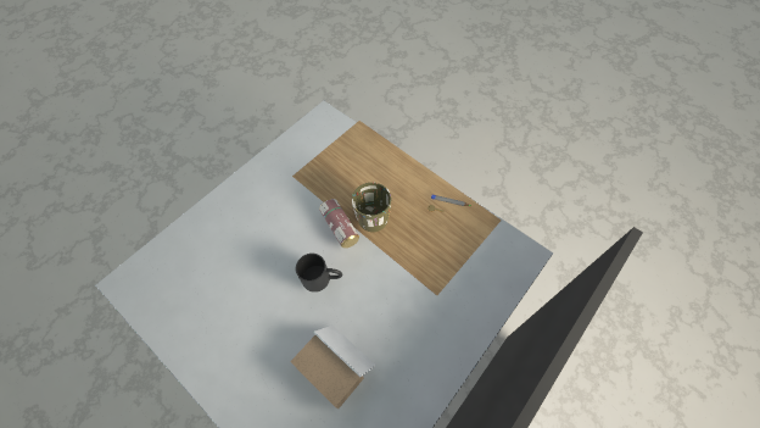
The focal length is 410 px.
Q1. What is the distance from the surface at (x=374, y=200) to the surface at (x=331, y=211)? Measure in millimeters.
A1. About 122 mm.

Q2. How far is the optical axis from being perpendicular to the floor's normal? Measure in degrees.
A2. About 61°.

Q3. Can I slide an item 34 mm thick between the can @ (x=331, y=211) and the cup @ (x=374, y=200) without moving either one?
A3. Nope.

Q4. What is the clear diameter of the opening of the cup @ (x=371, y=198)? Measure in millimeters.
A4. About 93 mm.

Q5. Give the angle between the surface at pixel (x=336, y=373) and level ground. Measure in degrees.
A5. About 0°.

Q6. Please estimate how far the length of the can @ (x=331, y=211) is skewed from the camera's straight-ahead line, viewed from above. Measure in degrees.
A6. About 28°.

